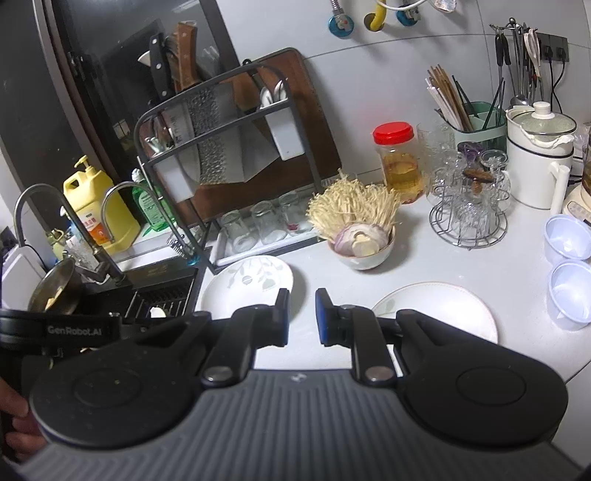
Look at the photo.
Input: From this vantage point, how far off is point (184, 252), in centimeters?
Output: 65.7 centimeters, roughly.
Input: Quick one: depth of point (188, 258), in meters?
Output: Around 0.668 meters.
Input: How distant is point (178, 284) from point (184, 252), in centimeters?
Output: approx 8.7 centimeters
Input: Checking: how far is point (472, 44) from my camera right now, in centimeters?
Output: Approximately 46.2 centimeters.
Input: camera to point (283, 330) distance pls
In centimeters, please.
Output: 9.8 centimeters, roughly.
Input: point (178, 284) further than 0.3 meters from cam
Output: Yep.
